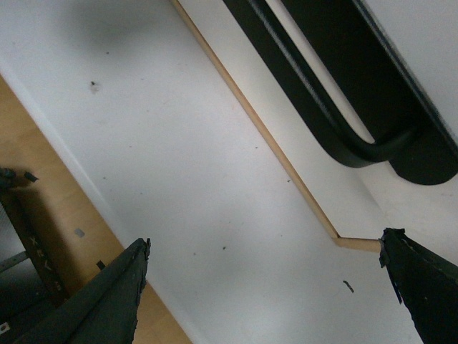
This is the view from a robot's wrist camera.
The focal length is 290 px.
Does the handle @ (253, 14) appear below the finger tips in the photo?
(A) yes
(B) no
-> B
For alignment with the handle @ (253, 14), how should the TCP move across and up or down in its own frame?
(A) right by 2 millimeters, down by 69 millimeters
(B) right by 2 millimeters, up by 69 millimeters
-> B
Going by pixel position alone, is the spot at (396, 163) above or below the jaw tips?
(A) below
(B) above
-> B
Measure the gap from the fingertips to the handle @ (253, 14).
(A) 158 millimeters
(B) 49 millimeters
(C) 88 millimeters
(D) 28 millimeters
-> C
